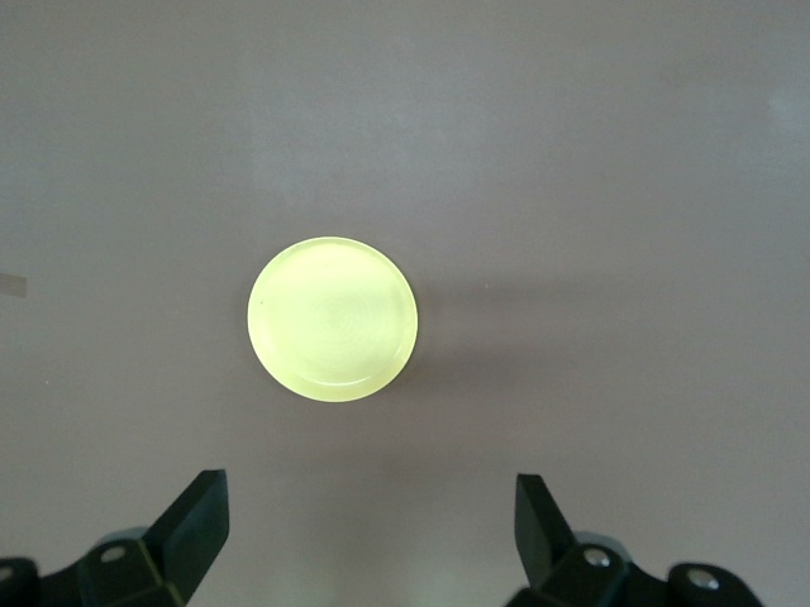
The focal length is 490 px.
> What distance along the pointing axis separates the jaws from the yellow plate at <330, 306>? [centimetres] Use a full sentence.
Ignoring sideways offset, the yellow plate at <330, 306> is ahead of the fingertips along the approach axis by 38.5 centimetres.
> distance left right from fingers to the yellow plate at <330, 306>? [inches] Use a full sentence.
The lateral move that lines the hand up with the yellow plate at <330, 306> is 2.8 inches left.
